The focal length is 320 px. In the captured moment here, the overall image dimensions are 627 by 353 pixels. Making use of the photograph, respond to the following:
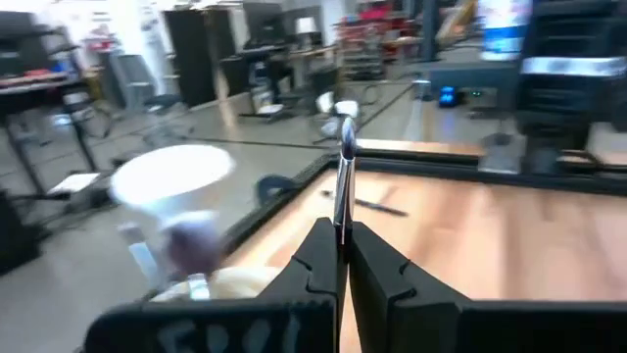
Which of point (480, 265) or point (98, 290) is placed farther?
point (98, 290)

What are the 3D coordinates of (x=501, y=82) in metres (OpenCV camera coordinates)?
(0.431, -0.225, 0.733)

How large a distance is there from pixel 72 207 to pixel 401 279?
3.15 m

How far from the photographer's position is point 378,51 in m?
5.08

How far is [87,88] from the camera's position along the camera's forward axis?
2650mm

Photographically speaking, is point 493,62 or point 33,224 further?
point 33,224

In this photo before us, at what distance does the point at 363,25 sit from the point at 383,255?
546.7 centimetres

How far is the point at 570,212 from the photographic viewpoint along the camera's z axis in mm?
418

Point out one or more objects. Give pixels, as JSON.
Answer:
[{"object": "brush", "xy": [343, 181]}]

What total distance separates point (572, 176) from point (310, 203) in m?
0.40

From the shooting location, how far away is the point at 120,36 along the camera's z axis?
13.823 ft

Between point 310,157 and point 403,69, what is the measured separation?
3249 millimetres

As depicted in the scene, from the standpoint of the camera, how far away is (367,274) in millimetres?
74

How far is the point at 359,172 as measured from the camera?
614 mm

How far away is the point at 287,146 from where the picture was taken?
3.30m

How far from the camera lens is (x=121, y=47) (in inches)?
167.40

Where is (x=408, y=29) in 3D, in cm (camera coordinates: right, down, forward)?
(149.2, -242.8, 512.7)

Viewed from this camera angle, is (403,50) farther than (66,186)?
Yes
